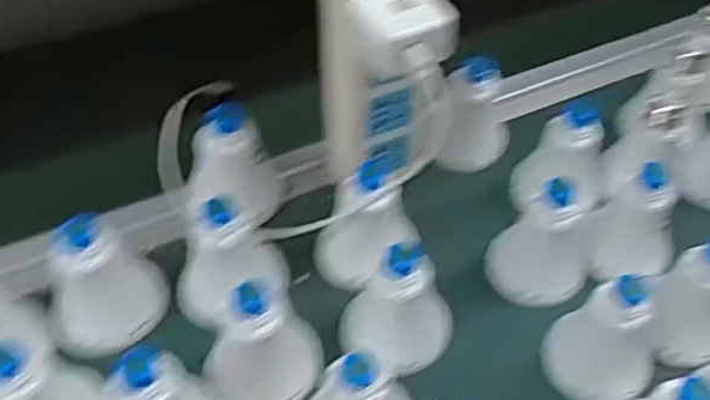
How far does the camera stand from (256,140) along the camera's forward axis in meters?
0.51

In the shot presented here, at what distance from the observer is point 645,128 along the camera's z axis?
20.64 inches

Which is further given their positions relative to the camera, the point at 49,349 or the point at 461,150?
the point at 461,150

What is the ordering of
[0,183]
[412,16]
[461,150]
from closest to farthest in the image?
[412,16] → [461,150] → [0,183]

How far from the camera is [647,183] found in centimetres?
47.7

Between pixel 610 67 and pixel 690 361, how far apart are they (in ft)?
0.83

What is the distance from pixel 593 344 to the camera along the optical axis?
437 millimetres

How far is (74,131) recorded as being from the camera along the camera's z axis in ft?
2.63

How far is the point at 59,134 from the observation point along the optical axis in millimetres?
794

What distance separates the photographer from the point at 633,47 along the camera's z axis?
605 mm

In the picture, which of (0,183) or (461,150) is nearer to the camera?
(461,150)

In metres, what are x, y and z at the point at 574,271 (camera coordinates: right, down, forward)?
(0.154, 0.050, 0.513)

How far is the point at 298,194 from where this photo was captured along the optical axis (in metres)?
0.56

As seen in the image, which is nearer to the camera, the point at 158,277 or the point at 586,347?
the point at 586,347

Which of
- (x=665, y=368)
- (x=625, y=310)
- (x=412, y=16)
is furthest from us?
(x=665, y=368)

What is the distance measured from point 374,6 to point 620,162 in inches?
10.22

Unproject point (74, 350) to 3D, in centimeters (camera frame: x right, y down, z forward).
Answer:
(-17.1, 9.3, 48.4)

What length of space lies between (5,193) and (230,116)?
381mm

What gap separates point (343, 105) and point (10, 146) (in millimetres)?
440

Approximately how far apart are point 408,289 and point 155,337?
0.17 m

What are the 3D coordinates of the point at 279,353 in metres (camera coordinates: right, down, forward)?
(-0.044, 0.092, 0.459)

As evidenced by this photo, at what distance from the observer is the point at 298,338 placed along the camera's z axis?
18.17 inches

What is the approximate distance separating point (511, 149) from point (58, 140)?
468 mm
